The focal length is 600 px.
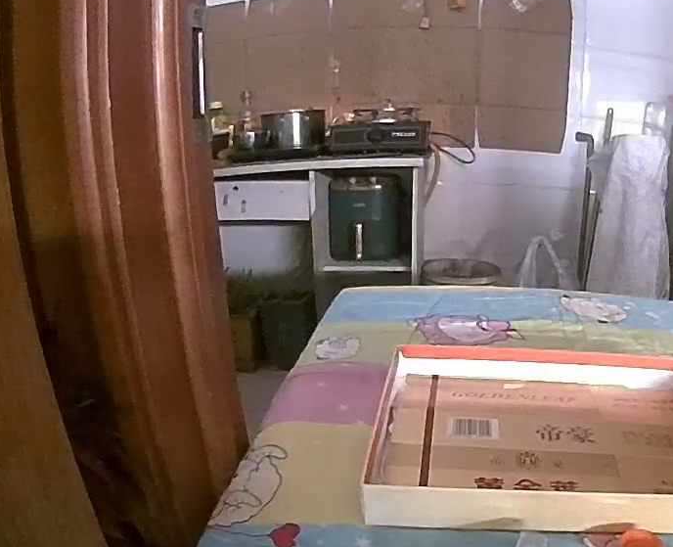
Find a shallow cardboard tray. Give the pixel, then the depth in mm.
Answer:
[571, 508], 336 mm

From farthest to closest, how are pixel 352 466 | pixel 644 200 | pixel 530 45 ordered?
pixel 530 45
pixel 644 200
pixel 352 466

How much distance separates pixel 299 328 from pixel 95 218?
1853 mm

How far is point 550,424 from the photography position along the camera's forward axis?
0.459 m

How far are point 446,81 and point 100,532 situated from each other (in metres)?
2.199

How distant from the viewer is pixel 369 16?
2.224m

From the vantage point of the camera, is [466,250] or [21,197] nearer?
[21,197]

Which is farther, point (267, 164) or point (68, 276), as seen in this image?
point (267, 164)

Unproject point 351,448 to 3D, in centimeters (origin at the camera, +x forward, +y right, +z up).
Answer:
(46.0, 1.1, -13.8)

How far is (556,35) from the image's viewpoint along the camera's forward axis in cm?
210.3

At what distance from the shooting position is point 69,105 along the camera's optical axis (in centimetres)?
30.3

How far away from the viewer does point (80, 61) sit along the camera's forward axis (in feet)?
0.987

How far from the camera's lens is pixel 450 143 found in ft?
7.462

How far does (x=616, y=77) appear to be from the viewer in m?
2.097

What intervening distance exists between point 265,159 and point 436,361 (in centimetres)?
150.4

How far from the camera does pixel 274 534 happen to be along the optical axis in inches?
14.38

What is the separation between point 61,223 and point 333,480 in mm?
262

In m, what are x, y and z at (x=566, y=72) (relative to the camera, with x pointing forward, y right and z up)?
(2.132, 0.826, 0.829)
